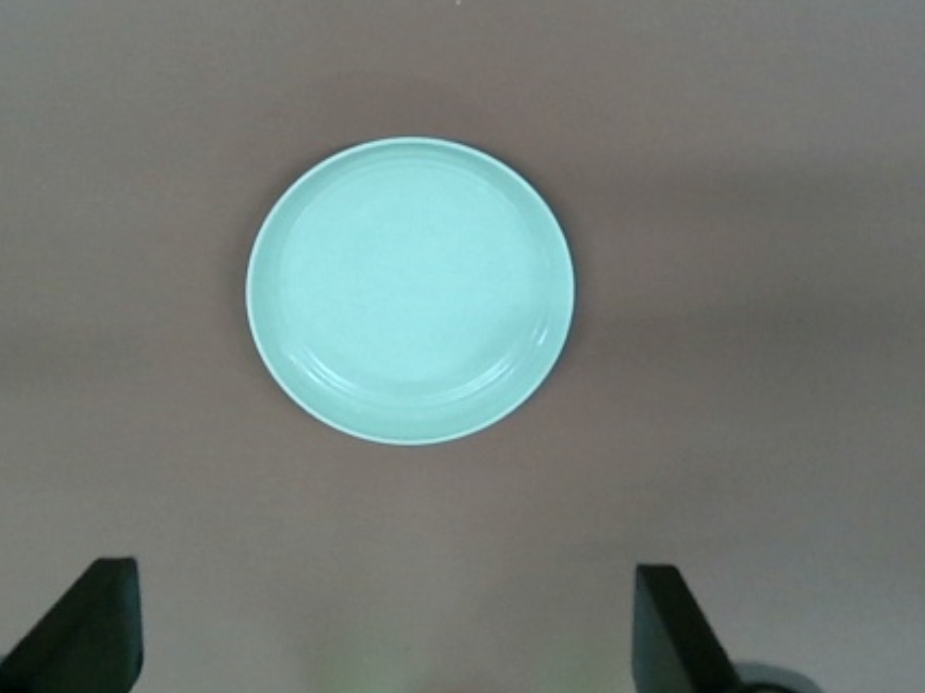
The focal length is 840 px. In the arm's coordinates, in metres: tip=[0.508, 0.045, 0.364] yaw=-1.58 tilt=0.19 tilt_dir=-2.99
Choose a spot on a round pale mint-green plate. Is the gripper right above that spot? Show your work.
Round pale mint-green plate: at (409, 272)
Where the gripper would land: (406, 194)
Offset right in the picture: about 0.000 m
Offset up in the picture: about -0.050 m
Picture right, in the arm's axes = (cos(yaw), sin(yaw)) = (cos(-1.58), sin(-1.58)) = (-0.009, -1.000)
Picture up, in the arm's axes = (-sin(yaw), cos(yaw)) = (1.000, -0.009)
Move = offset right * picture right + offset up * picture up = 0.000 * (-0.009, -1.000) + (-0.050) * (1.000, -0.009) = (-0.050, 0.000) m
Target = tip + move = (0.508, 0.045) + (-0.050, 0.000) = (0.458, 0.045) m
Distance to move = sqrt((-0.050)^2 + 0.000^2) = 0.050 m
Lined up (within 0.02 m)? 0.050 >= 0.02, so no
